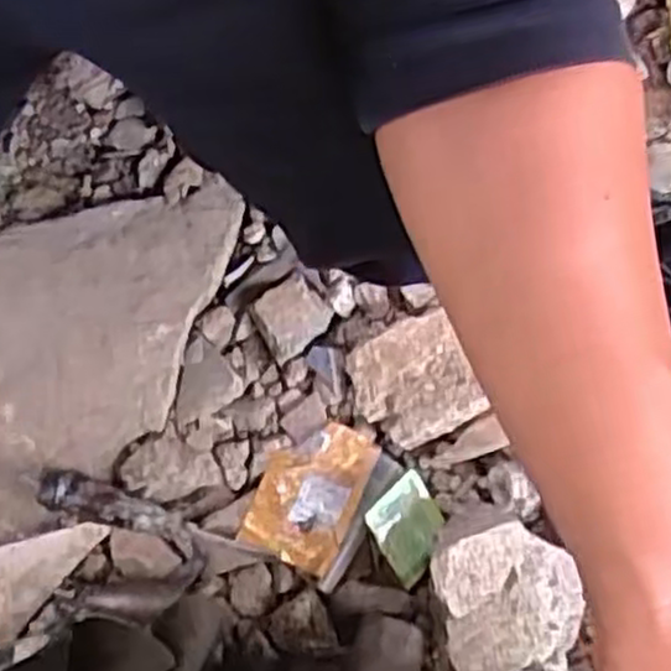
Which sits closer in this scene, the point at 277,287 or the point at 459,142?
the point at 459,142

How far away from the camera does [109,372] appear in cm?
66.4

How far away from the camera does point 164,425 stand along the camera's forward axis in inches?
26.51

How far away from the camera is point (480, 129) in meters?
0.279

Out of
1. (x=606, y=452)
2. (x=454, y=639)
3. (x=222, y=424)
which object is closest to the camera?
(x=606, y=452)

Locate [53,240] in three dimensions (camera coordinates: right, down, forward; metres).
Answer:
(-0.213, -0.072, 0.696)

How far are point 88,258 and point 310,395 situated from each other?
197mm

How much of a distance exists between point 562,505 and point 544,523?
15.37 inches

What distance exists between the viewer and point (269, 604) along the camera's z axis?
0.666 metres

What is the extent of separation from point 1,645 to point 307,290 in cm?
32.8

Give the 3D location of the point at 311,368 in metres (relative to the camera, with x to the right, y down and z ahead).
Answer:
(-0.018, 0.024, 0.688)

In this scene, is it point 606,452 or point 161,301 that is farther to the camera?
point 161,301

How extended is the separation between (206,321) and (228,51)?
314mm

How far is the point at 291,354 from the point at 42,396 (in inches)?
7.07

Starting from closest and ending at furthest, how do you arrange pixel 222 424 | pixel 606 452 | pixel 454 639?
pixel 606 452 < pixel 454 639 < pixel 222 424

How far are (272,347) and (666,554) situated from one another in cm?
45.9

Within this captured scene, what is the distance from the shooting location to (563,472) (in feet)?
0.900

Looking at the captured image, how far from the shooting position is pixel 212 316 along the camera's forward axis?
0.692 metres

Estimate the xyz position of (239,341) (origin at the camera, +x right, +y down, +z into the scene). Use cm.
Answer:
(-7.2, 0.4, 69.2)

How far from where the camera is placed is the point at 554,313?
0.274m

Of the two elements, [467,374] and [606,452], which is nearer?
[606,452]

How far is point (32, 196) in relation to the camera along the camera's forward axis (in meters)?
0.713

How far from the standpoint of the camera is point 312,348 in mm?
689
